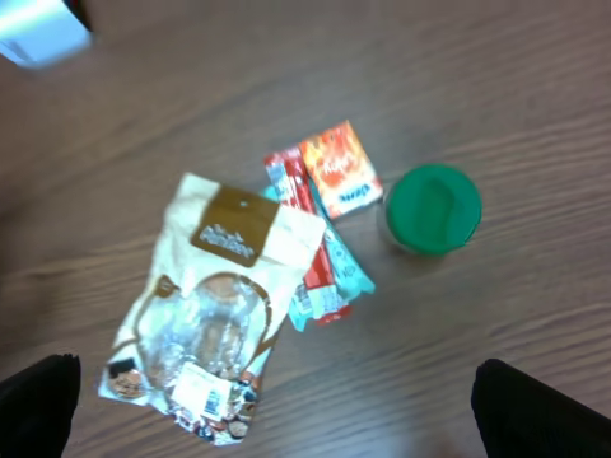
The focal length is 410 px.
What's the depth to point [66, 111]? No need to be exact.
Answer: 42 cm
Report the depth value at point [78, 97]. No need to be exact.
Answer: 42 cm
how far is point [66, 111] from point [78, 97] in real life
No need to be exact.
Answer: 2 cm
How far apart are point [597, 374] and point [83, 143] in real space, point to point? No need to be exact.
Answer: 53 cm
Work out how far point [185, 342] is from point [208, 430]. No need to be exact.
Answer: 8 cm
